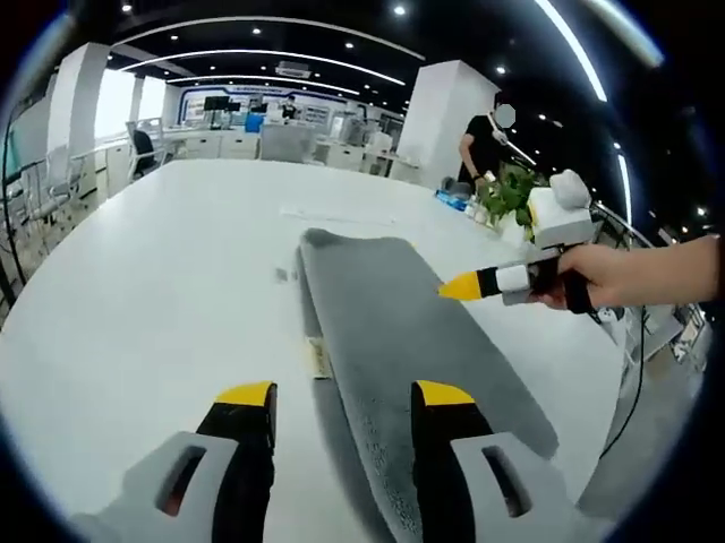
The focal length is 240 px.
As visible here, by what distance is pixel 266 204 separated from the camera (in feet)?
1.426

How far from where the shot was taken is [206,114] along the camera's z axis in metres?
3.727

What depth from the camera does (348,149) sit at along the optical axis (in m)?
2.441

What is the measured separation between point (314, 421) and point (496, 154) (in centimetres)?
191.4

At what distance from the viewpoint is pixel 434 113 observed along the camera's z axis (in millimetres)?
2733

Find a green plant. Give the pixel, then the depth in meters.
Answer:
[506,192], 0.640 meters

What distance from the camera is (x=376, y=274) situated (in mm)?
288

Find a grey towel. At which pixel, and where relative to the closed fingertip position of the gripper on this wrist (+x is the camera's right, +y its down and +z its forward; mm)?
[397,328], offset (43, -1, 95)

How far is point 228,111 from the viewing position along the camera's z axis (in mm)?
3889

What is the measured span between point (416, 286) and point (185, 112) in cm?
714.3

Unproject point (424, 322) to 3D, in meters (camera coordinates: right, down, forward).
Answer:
(0.071, 0.048, 0.234)

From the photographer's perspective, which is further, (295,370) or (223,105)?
(223,105)

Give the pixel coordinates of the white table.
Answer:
(136, 272)

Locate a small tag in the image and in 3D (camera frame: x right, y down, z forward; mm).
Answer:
(321, 358), at (-26, 66, 184)

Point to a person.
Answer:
(485,141)

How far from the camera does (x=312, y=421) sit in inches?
5.44

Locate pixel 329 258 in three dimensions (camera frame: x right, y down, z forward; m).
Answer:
(-0.030, -0.021, 0.291)

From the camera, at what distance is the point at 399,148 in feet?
11.430

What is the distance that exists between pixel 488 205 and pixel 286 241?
71.8cm

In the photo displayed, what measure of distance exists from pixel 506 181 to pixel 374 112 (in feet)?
18.841

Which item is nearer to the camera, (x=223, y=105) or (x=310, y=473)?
(x=310, y=473)
